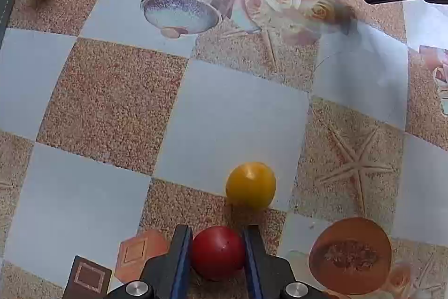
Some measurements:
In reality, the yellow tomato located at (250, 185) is 2.1 cm wide.
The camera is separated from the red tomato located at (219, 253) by 10.8 cm.
